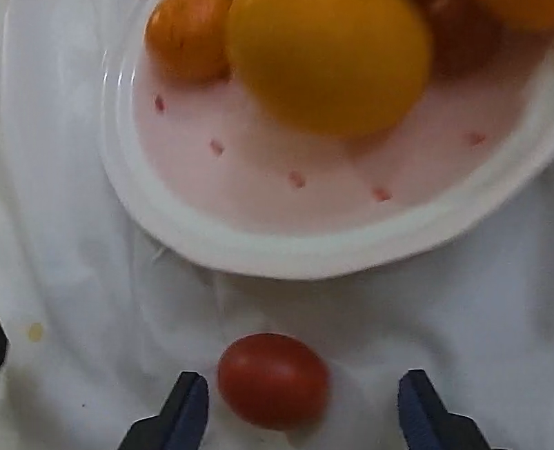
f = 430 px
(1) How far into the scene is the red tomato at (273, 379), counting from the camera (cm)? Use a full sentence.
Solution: The range from the camera to the red tomato at (273, 379) is 12.5 centimeters.
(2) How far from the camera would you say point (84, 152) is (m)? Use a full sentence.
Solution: In this image, the depth of point (84, 152) is roughly 0.197 meters.
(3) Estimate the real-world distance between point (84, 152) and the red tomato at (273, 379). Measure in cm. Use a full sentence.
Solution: The 3D distance between point (84, 152) and the red tomato at (273, 379) comes to 14.7 centimeters.
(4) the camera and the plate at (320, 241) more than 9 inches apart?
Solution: no
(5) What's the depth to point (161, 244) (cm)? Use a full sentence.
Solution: The depth of point (161, 244) is 17.1 centimeters.
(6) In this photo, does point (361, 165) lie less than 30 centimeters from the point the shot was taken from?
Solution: yes
